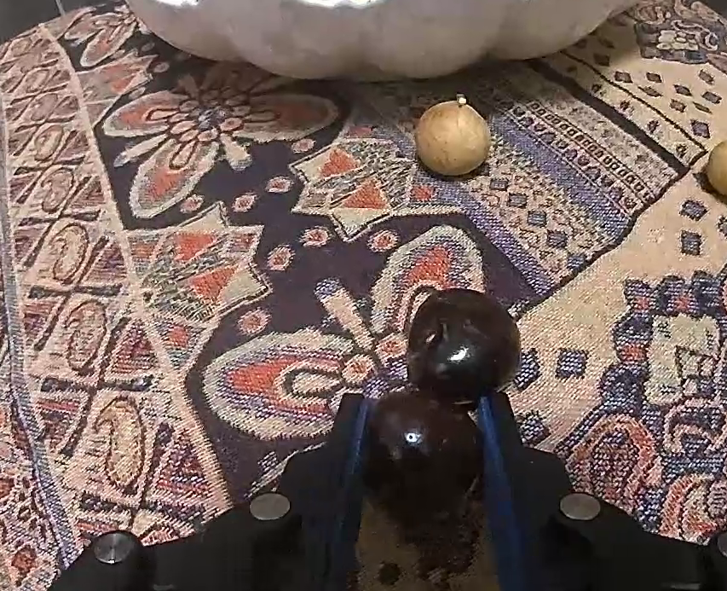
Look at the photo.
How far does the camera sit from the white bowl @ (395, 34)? 15.0 cm
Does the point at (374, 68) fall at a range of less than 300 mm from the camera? yes
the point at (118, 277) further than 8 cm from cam yes
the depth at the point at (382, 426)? 10.6 cm
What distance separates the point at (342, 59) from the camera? 17.1 cm
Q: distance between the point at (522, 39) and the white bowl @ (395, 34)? 4.9 cm
